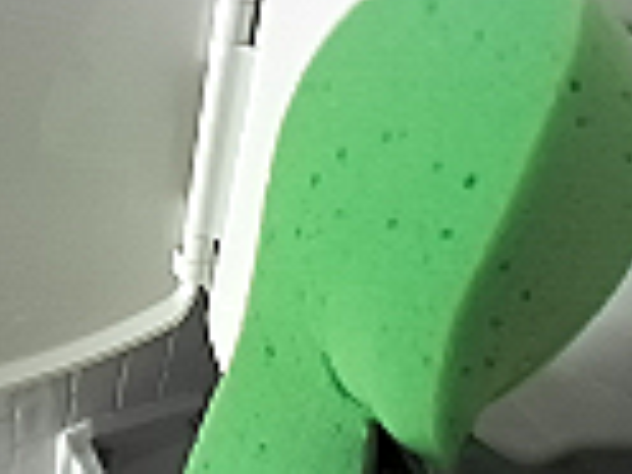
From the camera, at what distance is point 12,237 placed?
271mm

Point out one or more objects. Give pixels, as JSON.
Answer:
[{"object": "sponge", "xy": [430, 252]}]

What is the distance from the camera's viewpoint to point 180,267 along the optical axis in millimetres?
323

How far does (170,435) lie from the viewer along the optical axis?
922 mm

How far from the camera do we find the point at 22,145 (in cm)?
25.3

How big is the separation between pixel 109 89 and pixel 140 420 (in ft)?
2.48

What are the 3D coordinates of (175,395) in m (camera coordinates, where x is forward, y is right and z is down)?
(0.915, -0.284, 0.322)

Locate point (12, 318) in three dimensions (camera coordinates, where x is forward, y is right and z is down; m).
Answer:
(0.290, -0.193, 0.052)

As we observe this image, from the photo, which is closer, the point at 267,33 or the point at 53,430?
the point at 267,33

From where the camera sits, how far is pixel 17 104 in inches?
9.58

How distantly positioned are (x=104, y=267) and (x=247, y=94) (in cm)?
15.0

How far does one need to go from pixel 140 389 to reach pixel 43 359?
0.59 meters

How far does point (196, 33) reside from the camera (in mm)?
266

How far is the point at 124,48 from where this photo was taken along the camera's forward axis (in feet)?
0.83

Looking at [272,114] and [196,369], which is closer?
[272,114]

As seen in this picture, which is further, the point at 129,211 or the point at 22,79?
the point at 129,211

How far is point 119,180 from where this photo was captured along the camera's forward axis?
0.933 feet

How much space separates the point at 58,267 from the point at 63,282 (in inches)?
0.46
